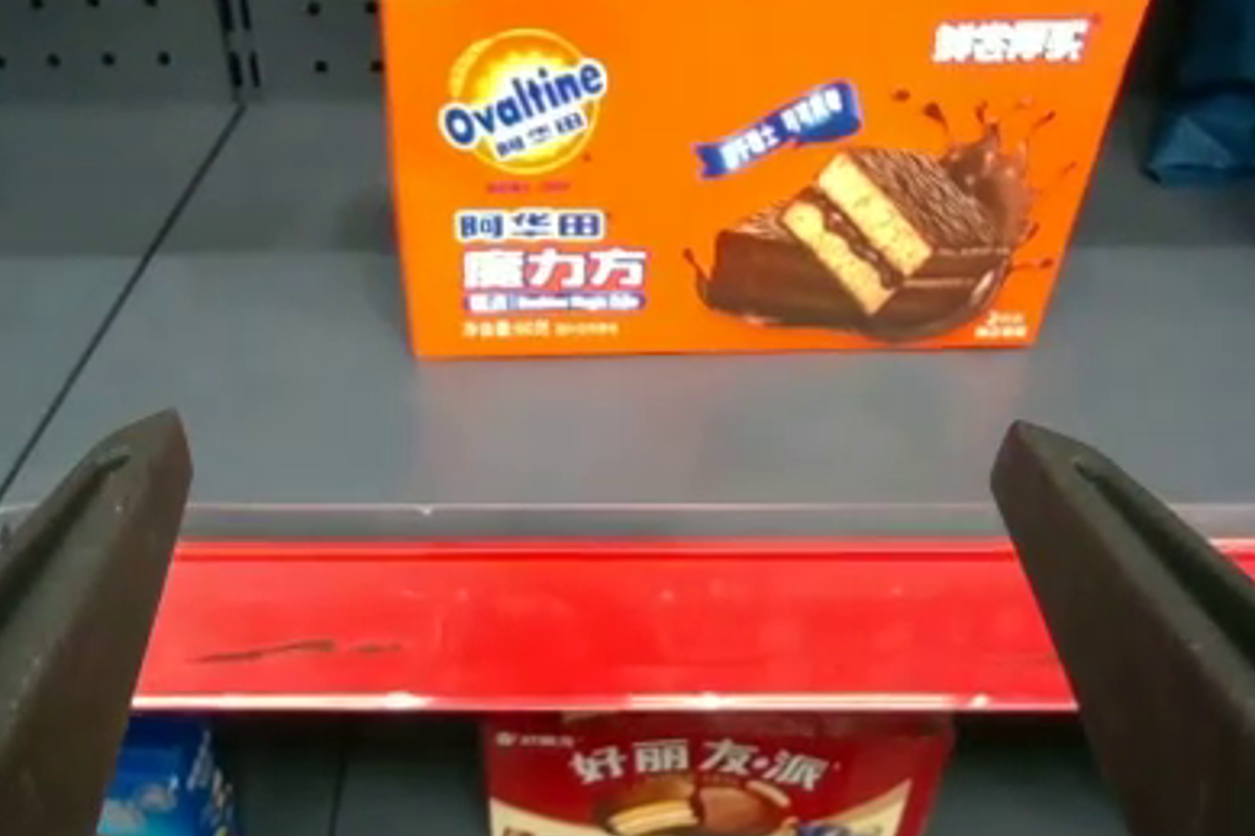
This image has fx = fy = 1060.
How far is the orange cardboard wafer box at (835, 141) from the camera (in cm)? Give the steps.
Actual size ≈ 18.4 cm
Edges: (391, 152), (1101, 136)
Apparent size = √((1101 − 391)² + (152 − 136)²) = 710 px
Depth = focal length × actual size ÷ apparent size = 1060 × 18.4 ÷ 710 = 27.5 cm
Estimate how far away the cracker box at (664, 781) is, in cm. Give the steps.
Actual size ≈ 26.1 cm
Edges: (487, 778), (932, 788)
Apparent size = √((932 − 487)² + (788 − 778)²) = 445 px
Depth = focal length × actual size ÷ apparent size = 1060 × 26.1 ÷ 445 = 62.2 cm
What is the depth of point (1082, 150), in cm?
27.5
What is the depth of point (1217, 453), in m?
0.267
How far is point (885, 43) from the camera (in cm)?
25.6
